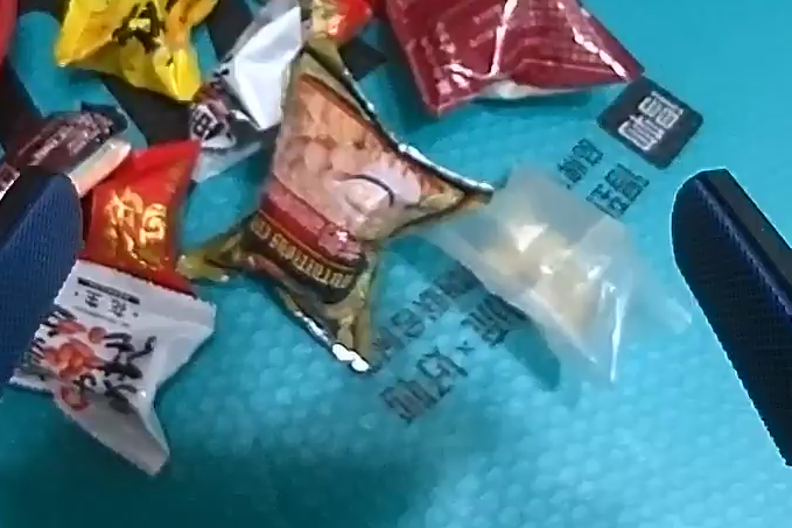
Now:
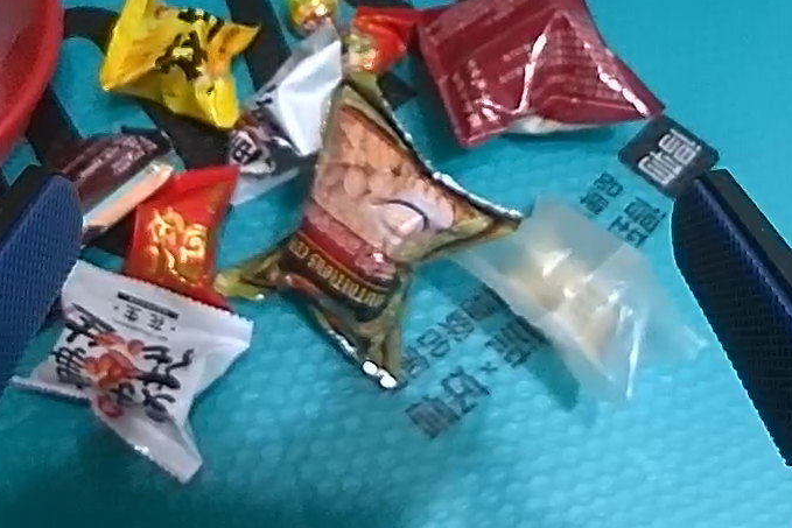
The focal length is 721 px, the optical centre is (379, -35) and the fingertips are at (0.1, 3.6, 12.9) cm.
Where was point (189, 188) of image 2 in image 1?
[149, 166]
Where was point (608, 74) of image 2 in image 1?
[584, 35]
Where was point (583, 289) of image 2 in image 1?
[562, 265]
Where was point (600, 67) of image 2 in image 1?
[575, 28]
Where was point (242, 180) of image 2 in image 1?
[203, 155]
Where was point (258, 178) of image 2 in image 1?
[220, 153]
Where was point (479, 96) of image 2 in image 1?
[449, 61]
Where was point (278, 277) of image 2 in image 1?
[241, 259]
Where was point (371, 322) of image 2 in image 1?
[339, 303]
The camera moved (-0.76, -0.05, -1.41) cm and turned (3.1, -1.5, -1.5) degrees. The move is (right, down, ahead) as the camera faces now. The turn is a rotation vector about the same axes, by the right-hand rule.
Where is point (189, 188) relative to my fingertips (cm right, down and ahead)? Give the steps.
Same point in image 1: (149, 166)
Lens distortion: too large to triangulate
Depth ~ 26.4 cm
Right of the camera ~ -7.4 cm
Down from the camera ~ 8.7 cm
Offset = (right, down, depth) - fingertips = (-7.4, 8.7, 26.4) - (0.1, 3.6, 12.9) = (-7.5, 5.1, 13.5) cm
Would the fingertips close on that exact spot? no
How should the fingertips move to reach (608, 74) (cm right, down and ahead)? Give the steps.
Same point in image 1: (584, 35)
Lens distortion: small
With the camera's turn undone = (584, 35) rotated by (-3.1, 1.5, 1.5) degrees = (604, 81)
Parallax in y = 81 - 74 = 7 px, too small to triangulate
Depth ~ 28.3 cm
Right of the camera ~ 9.4 cm
Down from the camera ~ 4.5 cm
Offset = (right, down, depth) - fingertips = (9.4, 4.5, 28.3) - (0.1, 3.6, 12.9) = (9.3, 0.9, 15.4) cm
Would the fingertips close on that exact spot? no
